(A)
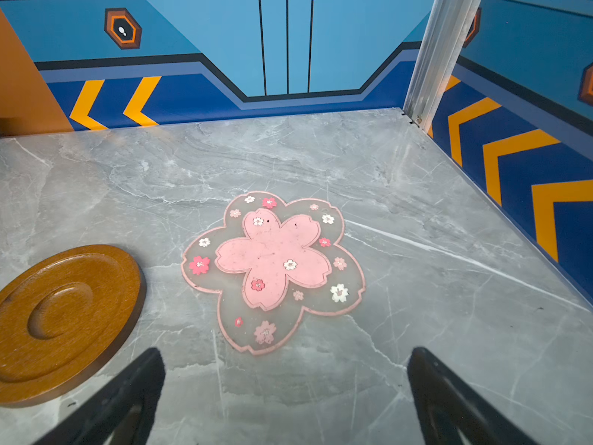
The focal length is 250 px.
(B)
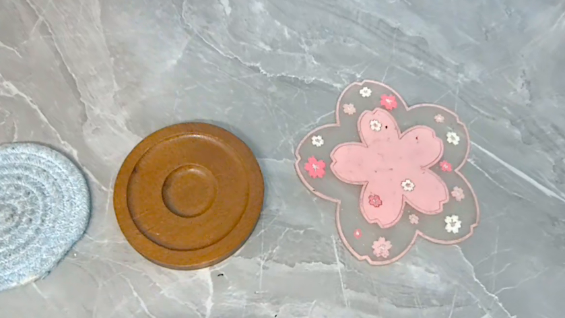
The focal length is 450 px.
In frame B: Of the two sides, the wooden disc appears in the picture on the left.
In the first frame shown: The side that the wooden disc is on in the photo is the left.
